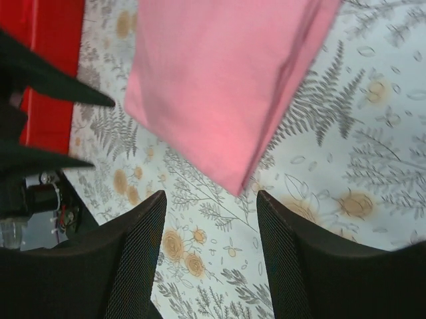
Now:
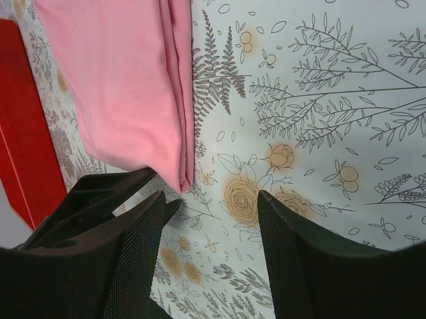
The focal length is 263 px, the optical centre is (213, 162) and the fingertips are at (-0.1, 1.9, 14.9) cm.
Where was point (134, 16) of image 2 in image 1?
[264, 14]
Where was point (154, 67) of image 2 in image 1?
[266, 72]
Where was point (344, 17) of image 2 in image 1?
out of view
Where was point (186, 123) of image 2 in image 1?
[266, 133]
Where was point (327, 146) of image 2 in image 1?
[412, 217]
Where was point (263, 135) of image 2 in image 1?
[347, 179]
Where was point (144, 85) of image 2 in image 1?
[243, 81]
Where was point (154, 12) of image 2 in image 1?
[296, 27]
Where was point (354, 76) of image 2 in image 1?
out of view
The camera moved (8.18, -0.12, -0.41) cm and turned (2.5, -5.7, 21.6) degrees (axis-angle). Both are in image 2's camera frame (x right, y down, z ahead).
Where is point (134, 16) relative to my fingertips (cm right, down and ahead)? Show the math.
In image 1: (264, 14)
Lens distortion: small
Without the rotation = (264, 14) rotated by (-2.5, 5.7, -21.6) degrees = (234, 14)
Shift in x = 234 - 134 = 100 px
Pixels from centre = 234 - 213 = 21 px
Depth = (focal length * move right - pixels from centre * move ahead) / shift = (263 * 8.18 - 21 * (-0.41)) / 100 = (2151.34 - (-8.61)) / 100 = 2159.95 / 100 = 21.6 cm
Right of the camera = (x - centre x) * depth / focal length = (134 - 213) * 21.6 / 263 = -6.5 cm
Down from the camera = (y - centre y) * depth / focal length = (16 - 162) * 21.6 / 263 = -12.0 cm
Offset = (right, down, depth) - fingertips = (-6.5, -12.0, 21.6) - (-0.1, 1.9, 14.9) = (-6.4, -13.9, 6.7) cm
Between the fingers? no
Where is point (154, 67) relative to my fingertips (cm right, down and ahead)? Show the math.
In image 1: (266, 72)
Lens distortion: small
Without the rotation = (266, 72) rotated by (-2.5, 5.7, -21.6) degrees = (257, 65)
Shift in x = 257 - 154 = 103 px
Pixels from centre = 257 - 213 = 44 px
Depth = (focal length * move right - pixels from centre * move ahead) / shift = (263 * 8.18 - 44 * (-0.41)) / 103 = (2151.34 - (-18.04)) / 103 = 2169.38 / 103 = 21.1 cm
Right of the camera = (x - centre x) * depth / focal length = (154 - 213) * 21.1 / 263 = -4.7 cm
Down from the camera = (y - centre y) * depth / focal length = (67 - 162) * 21.1 / 263 = -7.6 cm
Offset = (right, down, depth) - fingertips = (-4.7, -7.6, 21.1) - (-0.1, 1.9, 14.9) = (-4.6, -9.5, 6.2) cm
Between the fingers? no
